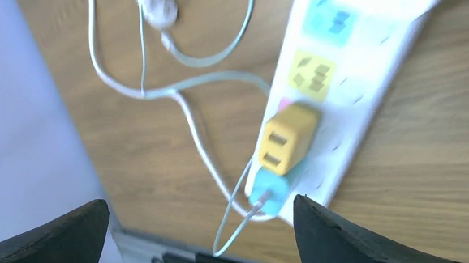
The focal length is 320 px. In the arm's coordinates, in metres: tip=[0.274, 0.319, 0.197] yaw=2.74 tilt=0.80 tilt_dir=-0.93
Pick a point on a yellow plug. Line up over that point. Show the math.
Yellow plug: at (289, 130)
Where the gripper would land: (295, 143)
Offset right in the picture ≈ -0.004 m
Offset up in the picture ≈ 0.008 m
Picture right, in the arm's axes = (cos(yaw), sin(yaw)) = (cos(2.74), sin(2.74)) = (-0.920, 0.391)
Picture up, in the arm's axes = (-sin(yaw), cos(yaw)) = (-0.391, -0.920)
Move = offset right × picture right + offset up × picture up = -0.004 × (-0.920, 0.391) + 0.008 × (-0.391, -0.920) = (0.001, -0.009) m
New position = tip + move = (0.274, 0.319) + (0.001, -0.009) = (0.275, 0.310) m
Distance to move = √(0.001² + (-0.009)²) = 0.009 m
Lined up already (within 0.02 m)? 0.009 < 0.02, so yes
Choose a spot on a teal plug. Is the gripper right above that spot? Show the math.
Teal plug: at (280, 186)
Where the gripper would land: (295, 143)
Offset right in the picture ≈ -0.008 m
Offset up in the picture ≈ -0.037 m
Picture right, in the arm's axes = (cos(yaw), sin(yaw)) = (cos(2.74), sin(2.74)) = (-0.920, 0.391)
Picture up, in the arm's axes = (-sin(yaw), cos(yaw)) = (-0.391, -0.920)
Move = offset right × picture right + offset up × picture up = -0.008 × (-0.920, 0.391) + (-0.037) × (-0.391, -0.920) = (0.022, 0.031) m
New position = tip + move = (0.274, 0.319) + (0.022, 0.031) = (0.296, 0.350) m
Distance to move = √(0.022² + 0.031²) = 0.038 m
Lined up (within 0.02 m)? 0.038 ≥ 0.02, so no
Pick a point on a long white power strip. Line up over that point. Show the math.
Long white power strip: at (356, 21)
Where the gripper would land: (295, 143)
Offset right in the picture ≈ 0.012 m
Offset up in the picture ≈ 0.071 m
Picture right, in the arm's axes = (cos(yaw), sin(yaw)) = (cos(2.74), sin(2.74)) = (-0.920, 0.391)
Picture up, in the arm's axes = (-sin(yaw), cos(yaw)) = (-0.391, -0.920)
Move = offset right × picture right + offset up × picture up = 0.012 × (-0.920, 0.391) + 0.071 × (-0.391, -0.920) = (-0.039, -0.061) m
New position = tip + move = (0.274, 0.319) + (-0.039, -0.061) = (0.235, 0.258) m
Distance to move = √((-0.039)² + (-0.061)²) = 0.072 m
Lined up already (within 0.02 m)? 0.072 ≥ 0.02, so no
